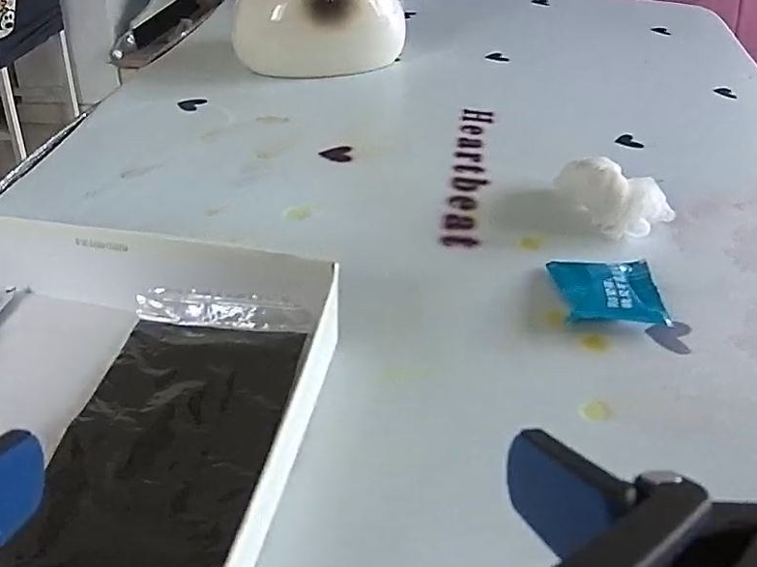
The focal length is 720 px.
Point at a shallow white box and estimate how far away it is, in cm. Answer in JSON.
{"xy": [26, 374], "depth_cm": 36.1}
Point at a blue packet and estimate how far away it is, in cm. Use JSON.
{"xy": [601, 291], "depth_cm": 37.2}
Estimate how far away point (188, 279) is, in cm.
37.8
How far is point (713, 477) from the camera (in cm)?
27.7
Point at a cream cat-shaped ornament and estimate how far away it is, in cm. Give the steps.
Location: (305, 16)
Edge pixels: (236, 19), (401, 8)
Size in the image = sqrt((401 - 236)^2 + (19 - 8)^2) = 165 px
True size: about 16.3 cm
Depth = focal length * true size / size in the image = 720 * 16.3 / 165 = 71.1 cm
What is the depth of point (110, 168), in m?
0.56
